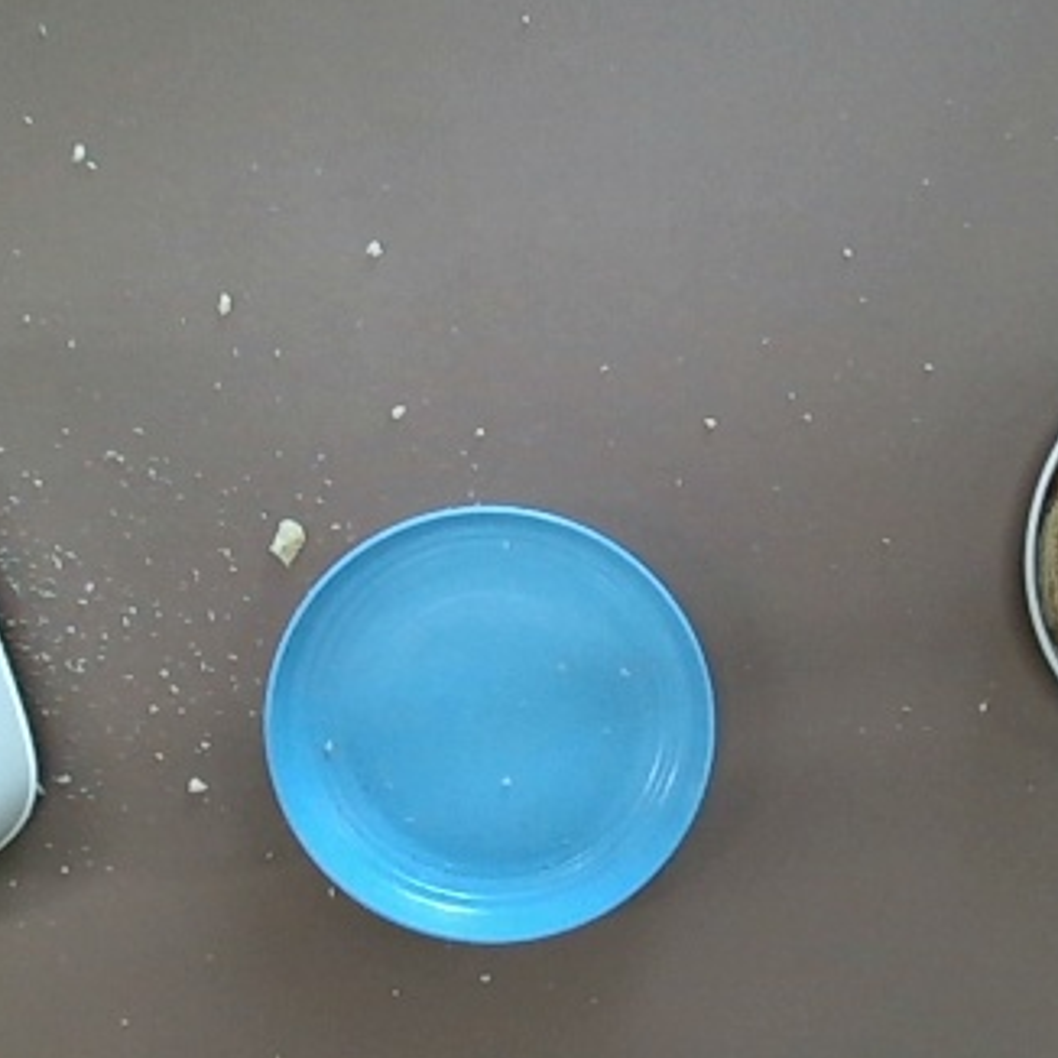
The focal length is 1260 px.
would the blue plate be more than 130 millimeters across
Return a boolean. True
How far back from the lens is the blue plate? 568 millimeters.
